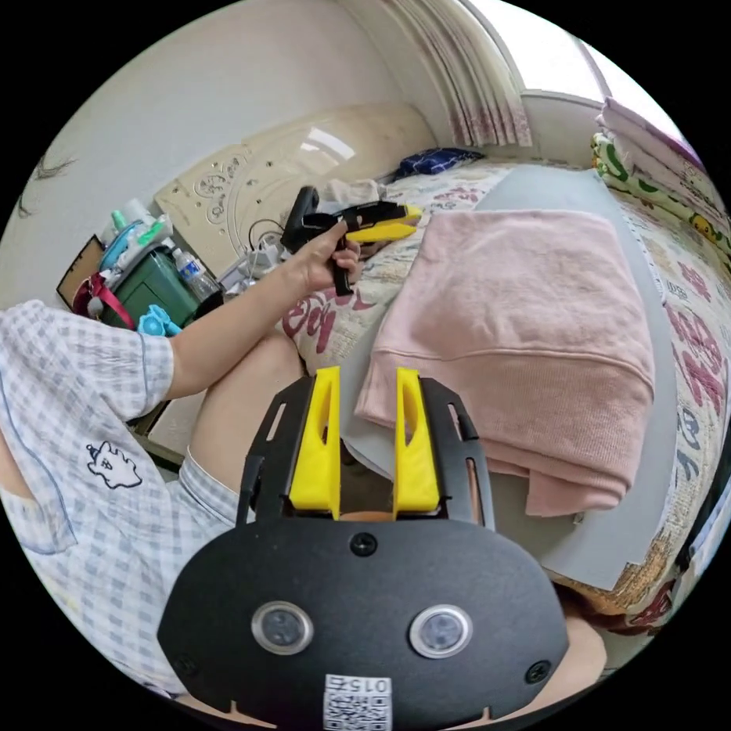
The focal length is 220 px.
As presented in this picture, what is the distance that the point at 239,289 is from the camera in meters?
0.866

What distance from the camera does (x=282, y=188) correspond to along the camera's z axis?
44.05 inches

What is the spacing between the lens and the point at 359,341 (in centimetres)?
35.3

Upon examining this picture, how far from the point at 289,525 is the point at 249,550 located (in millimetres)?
13

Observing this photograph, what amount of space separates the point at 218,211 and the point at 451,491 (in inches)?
62.97

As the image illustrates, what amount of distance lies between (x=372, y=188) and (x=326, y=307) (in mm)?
950

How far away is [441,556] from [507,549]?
1.8 centimetres

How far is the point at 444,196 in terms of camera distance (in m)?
0.786

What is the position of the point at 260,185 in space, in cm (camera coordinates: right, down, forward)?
(-65.7, -114.1, 103.9)

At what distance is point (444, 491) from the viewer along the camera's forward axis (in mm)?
60

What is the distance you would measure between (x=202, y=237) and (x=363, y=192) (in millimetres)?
955

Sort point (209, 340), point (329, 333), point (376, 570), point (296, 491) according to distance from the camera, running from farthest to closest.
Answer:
point (329, 333) > point (209, 340) > point (296, 491) > point (376, 570)

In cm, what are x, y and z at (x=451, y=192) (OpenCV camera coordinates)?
(39.8, -80.7, 80.6)

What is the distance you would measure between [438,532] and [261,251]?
1.052 metres

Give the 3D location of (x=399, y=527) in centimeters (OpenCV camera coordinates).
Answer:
(0.9, 4.0, 4.6)

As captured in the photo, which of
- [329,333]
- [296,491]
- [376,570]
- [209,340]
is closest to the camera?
[376,570]

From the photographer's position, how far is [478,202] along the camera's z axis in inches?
24.32

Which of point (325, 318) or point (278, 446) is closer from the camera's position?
point (278, 446)

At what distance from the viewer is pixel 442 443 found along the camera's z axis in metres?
0.075

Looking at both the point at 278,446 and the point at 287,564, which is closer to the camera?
the point at 287,564

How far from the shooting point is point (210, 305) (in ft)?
2.524

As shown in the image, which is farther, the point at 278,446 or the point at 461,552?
the point at 278,446

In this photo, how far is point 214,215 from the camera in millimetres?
961
